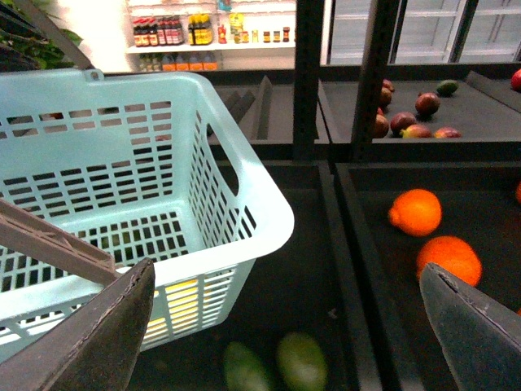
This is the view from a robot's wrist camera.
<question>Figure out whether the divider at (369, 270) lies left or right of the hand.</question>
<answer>right</answer>
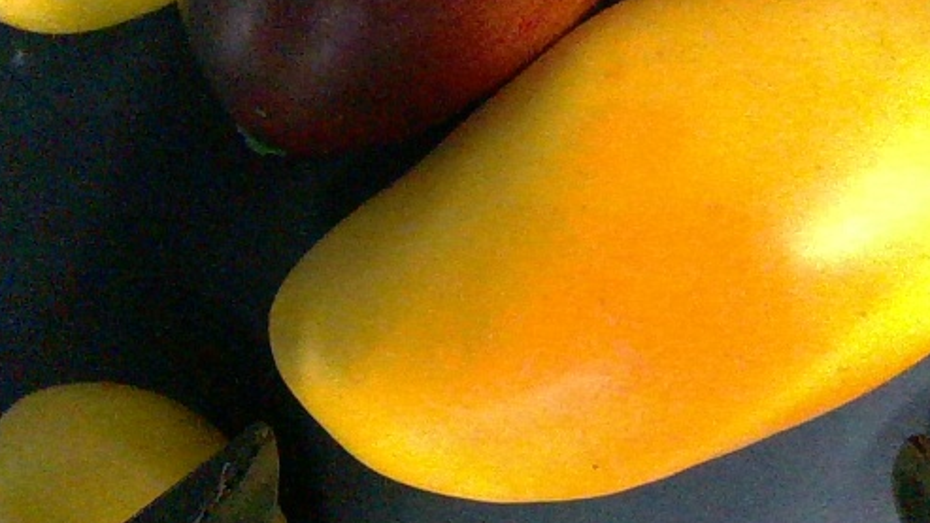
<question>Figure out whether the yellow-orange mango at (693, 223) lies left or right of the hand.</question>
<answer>right</answer>
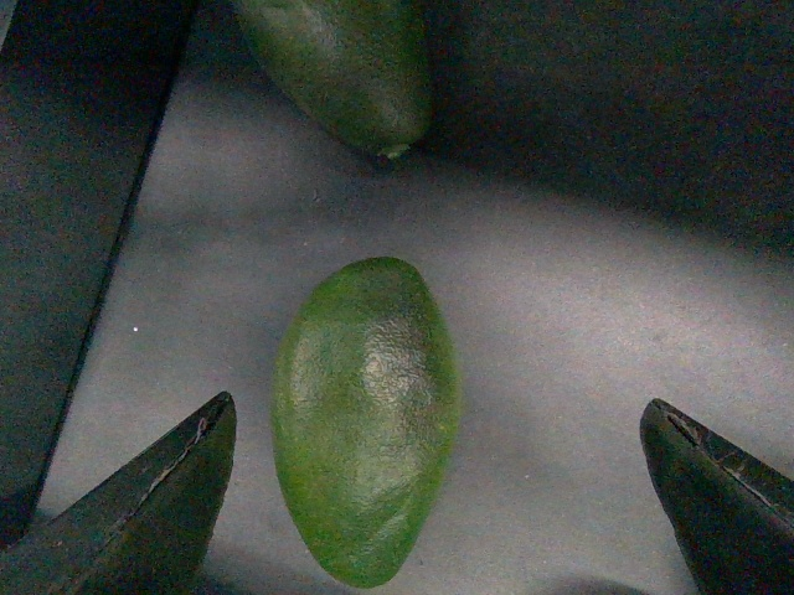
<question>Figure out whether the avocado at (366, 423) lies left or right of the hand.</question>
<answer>left</answer>
